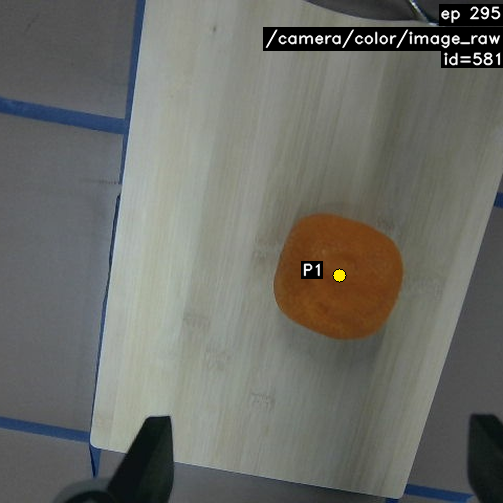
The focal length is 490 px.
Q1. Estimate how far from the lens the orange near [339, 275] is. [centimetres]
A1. Somewhere near 26.2 centimeters.

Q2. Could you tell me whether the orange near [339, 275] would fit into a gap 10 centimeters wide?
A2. yes

